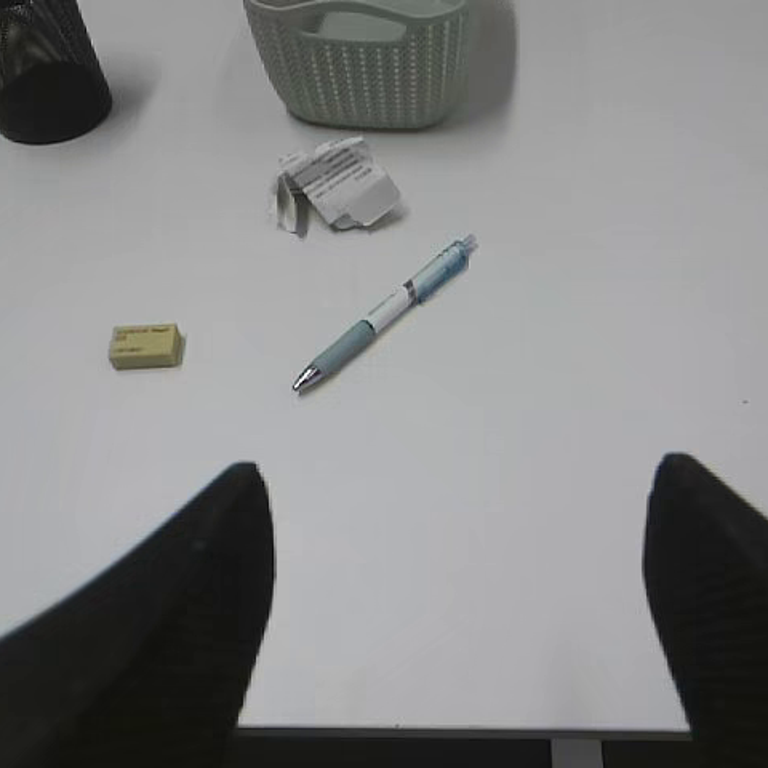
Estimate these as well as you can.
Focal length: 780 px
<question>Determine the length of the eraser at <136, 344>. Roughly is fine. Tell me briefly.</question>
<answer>I'd put the eraser at <136, 344> at 35 millimeters.</answer>
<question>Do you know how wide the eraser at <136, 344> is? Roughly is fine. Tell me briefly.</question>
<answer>Approximately 22 millimeters.</answer>
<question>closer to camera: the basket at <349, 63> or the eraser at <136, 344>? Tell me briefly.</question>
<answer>The eraser sits closer.</answer>
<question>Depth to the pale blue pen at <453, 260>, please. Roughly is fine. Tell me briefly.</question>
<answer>About 453 millimeters from the camera.</answer>
